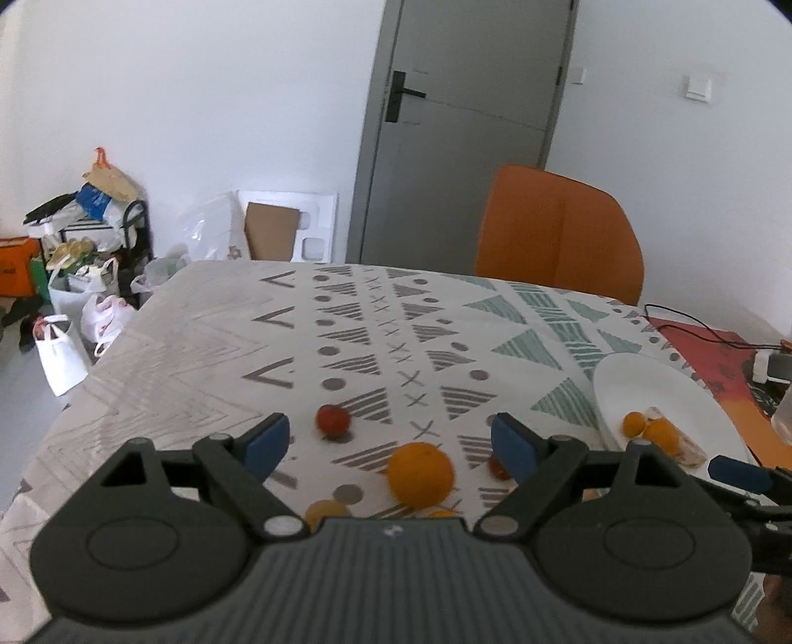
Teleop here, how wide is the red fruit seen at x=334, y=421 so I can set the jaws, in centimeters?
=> 2.3 cm
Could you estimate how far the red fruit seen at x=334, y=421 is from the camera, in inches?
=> 9.3 in
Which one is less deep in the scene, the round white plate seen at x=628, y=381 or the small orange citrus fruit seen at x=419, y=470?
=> The small orange citrus fruit
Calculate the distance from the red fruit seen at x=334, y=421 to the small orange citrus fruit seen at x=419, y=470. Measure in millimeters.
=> 69 mm
